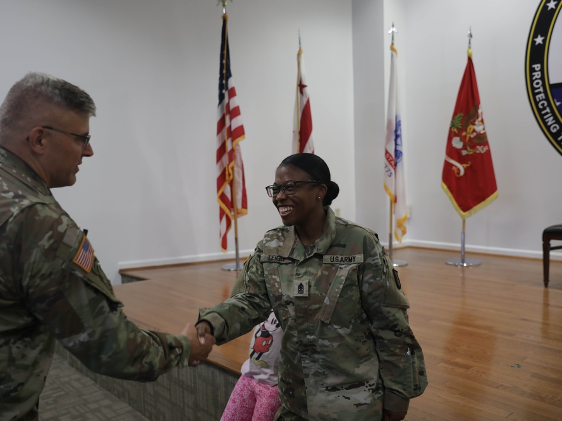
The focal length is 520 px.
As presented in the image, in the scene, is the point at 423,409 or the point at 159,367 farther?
the point at 423,409

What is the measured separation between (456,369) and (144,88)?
4.05 metres

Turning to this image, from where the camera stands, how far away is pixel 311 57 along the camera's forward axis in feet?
20.9

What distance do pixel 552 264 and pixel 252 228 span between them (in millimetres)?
3095

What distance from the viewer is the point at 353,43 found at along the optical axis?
6676 millimetres

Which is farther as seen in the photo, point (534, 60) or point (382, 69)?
point (382, 69)

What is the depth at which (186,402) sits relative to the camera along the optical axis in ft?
8.63

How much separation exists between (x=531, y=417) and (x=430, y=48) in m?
5.11

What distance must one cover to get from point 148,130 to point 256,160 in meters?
1.29

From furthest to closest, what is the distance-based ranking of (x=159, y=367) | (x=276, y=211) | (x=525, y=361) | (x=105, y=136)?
(x=276, y=211), (x=105, y=136), (x=525, y=361), (x=159, y=367)

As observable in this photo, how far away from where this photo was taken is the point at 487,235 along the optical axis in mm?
5753

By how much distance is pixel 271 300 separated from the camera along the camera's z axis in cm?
164

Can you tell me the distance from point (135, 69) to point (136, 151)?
31.9 inches

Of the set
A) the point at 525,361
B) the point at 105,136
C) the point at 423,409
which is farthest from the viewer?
the point at 105,136

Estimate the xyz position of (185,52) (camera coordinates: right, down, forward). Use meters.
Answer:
(-1.00, -1.67, 5.49)

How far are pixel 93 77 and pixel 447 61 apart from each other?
3.88 m

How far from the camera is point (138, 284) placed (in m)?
4.54

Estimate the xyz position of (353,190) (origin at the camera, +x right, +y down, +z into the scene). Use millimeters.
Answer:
(944, -263, 6829)

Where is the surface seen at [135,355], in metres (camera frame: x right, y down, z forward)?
(-0.34, 0.34, 1.21)

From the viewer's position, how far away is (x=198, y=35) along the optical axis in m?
5.57

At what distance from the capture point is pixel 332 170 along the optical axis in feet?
21.7

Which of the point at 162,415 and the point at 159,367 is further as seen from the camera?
the point at 162,415

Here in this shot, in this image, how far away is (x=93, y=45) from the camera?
4.94 metres
